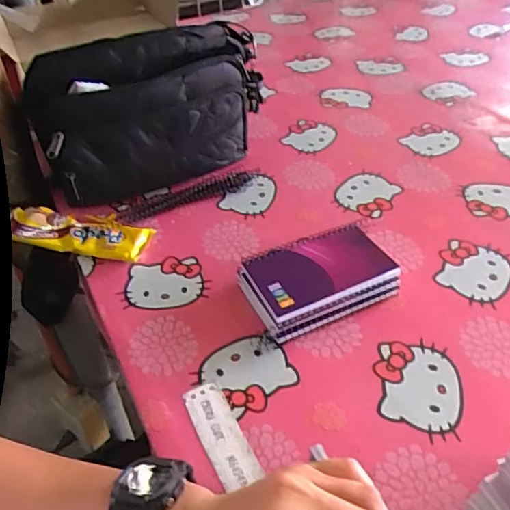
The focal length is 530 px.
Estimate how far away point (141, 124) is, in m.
0.592
